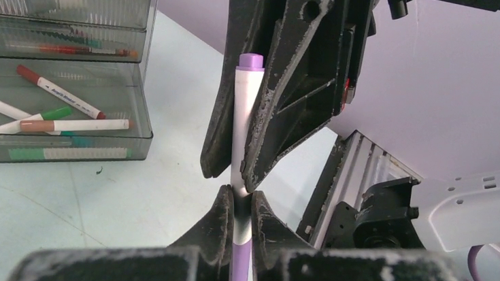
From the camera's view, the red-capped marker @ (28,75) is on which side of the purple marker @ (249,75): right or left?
left
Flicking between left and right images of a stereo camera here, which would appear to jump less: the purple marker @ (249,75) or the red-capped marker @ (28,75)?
the red-capped marker
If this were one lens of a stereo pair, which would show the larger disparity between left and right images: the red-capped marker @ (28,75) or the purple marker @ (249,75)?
the purple marker
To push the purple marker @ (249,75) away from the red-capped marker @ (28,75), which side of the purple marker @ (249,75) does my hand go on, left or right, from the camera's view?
left
